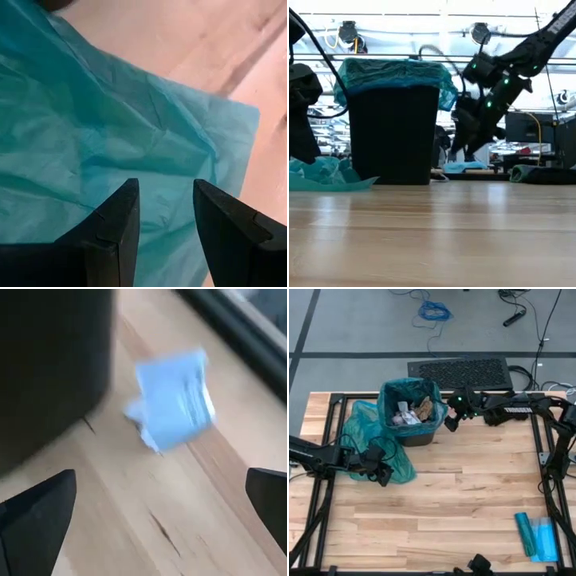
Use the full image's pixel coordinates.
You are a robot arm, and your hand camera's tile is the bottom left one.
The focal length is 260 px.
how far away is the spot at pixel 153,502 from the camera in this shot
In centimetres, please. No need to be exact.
Approx. 17 cm.
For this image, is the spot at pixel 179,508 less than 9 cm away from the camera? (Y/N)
N.
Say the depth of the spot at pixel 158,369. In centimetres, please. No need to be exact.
Approx. 18 cm.
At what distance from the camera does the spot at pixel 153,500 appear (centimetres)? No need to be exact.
Approx. 17 cm.
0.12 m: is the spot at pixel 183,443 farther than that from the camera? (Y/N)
Y.
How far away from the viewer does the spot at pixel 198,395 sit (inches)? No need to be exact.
Approx. 7 in.
